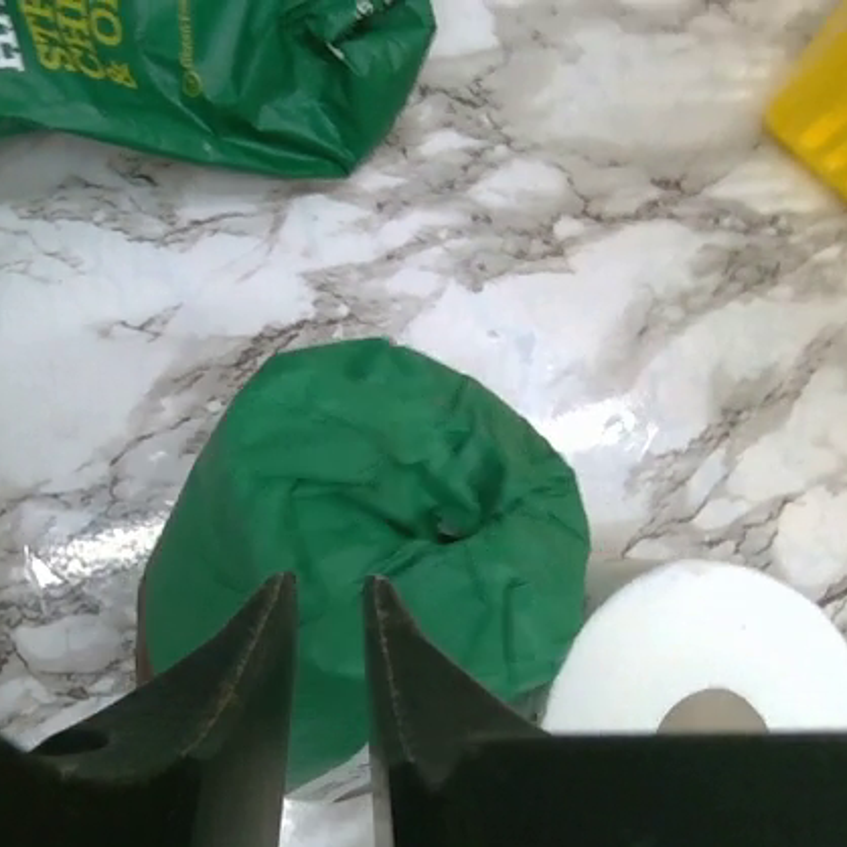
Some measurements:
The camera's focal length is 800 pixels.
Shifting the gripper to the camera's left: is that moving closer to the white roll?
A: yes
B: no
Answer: B
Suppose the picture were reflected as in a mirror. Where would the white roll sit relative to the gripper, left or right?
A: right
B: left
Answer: B
